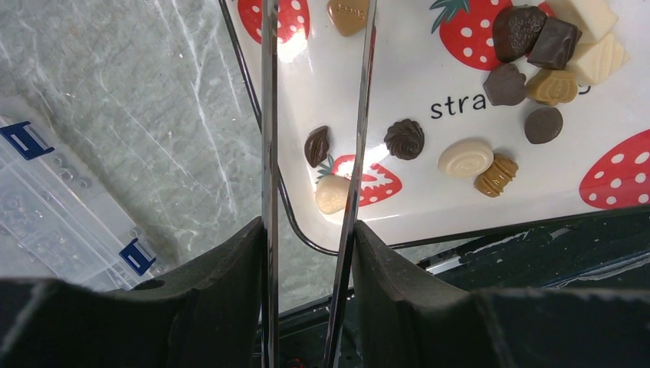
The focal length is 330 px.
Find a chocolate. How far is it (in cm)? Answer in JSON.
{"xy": [405, 136], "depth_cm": 23.5}
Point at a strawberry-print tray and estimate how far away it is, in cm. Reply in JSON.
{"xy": [583, 172], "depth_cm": 24.9}
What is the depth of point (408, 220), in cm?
27.5
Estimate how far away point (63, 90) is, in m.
0.257
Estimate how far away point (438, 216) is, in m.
0.270
